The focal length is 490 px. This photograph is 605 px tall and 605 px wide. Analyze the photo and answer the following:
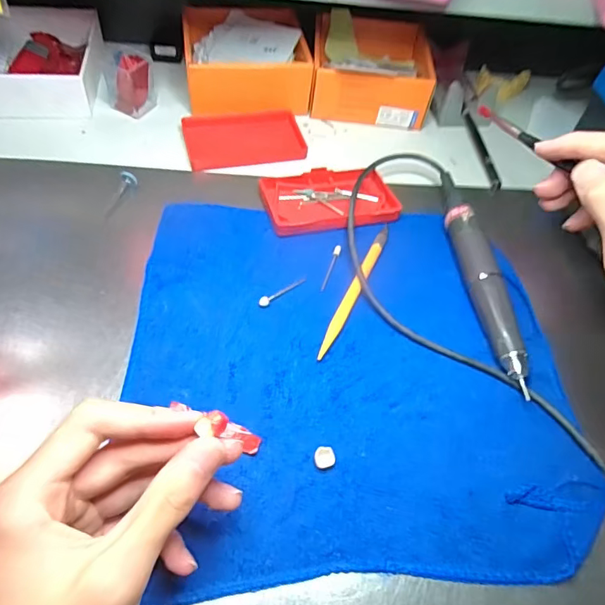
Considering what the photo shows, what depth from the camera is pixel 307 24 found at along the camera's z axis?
0.491 metres

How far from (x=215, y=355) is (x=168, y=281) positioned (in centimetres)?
6.8

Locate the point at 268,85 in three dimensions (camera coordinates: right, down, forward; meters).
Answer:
(-0.033, -0.212, 0.474)

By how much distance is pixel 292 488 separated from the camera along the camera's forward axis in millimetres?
272

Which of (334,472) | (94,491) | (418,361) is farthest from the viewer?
(418,361)

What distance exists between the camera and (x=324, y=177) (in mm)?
429

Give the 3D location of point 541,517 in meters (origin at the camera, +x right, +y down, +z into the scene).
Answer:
(0.137, 0.123, 0.278)

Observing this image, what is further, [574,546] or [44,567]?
[574,546]

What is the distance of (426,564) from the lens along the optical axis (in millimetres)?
260

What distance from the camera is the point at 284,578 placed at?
0.819 feet

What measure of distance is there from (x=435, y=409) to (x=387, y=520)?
0.251 feet

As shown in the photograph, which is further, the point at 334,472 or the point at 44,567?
the point at 334,472

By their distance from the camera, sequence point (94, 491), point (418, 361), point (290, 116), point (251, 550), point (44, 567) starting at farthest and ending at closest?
point (290, 116), point (418, 361), point (251, 550), point (94, 491), point (44, 567)

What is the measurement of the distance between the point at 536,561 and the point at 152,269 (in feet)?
0.980

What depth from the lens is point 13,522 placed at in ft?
0.595

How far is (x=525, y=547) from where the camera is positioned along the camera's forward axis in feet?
0.881

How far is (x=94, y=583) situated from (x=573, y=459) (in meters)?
0.270

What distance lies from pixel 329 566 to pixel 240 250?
0.731 ft

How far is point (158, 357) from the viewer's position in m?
0.311

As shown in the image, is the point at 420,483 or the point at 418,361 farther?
the point at 418,361

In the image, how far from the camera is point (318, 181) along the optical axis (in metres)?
0.427

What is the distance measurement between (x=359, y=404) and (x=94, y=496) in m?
0.159

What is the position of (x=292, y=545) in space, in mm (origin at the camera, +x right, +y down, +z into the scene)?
(-6, 128, 256)
